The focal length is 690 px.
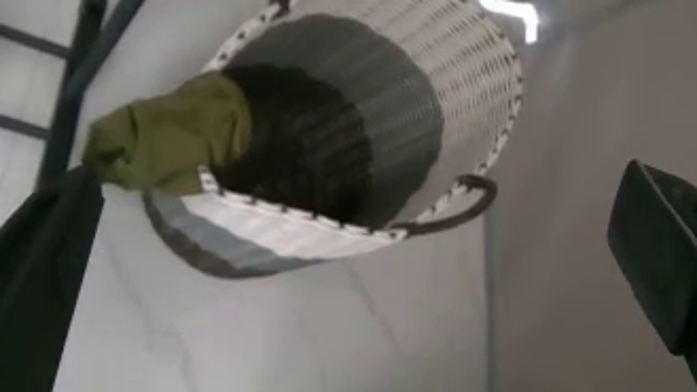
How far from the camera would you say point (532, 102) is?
5.117 feet

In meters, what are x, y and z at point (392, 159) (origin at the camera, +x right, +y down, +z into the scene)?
(0.070, -0.059, 1.144)

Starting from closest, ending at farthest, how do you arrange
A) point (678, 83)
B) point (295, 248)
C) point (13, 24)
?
1. point (295, 248)
2. point (13, 24)
3. point (678, 83)

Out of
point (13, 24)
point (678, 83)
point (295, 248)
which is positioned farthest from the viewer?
point (678, 83)

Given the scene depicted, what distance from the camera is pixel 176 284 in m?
1.089

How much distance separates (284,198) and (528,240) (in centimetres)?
55.4

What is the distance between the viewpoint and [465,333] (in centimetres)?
141.1

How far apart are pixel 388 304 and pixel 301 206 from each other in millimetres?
270

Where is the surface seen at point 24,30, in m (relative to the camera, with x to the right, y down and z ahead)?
(-0.512, -0.260, 1.043)

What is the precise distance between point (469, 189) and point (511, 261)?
2.196 feet

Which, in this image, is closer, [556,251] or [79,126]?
[79,126]

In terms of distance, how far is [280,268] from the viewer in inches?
37.40

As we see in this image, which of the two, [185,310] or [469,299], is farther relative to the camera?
[469,299]

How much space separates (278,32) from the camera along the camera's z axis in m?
0.978

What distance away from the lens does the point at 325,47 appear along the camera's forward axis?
1.048m

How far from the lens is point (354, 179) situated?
1188 mm

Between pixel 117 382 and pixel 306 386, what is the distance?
32.7 centimetres

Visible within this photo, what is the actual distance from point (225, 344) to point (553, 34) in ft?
3.310

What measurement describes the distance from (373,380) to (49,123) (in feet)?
2.345

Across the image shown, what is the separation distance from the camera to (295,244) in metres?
0.801

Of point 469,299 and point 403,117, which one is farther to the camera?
point 469,299

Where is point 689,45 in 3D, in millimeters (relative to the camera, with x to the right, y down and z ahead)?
(628, -278, 1303)

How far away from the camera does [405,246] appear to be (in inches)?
54.38
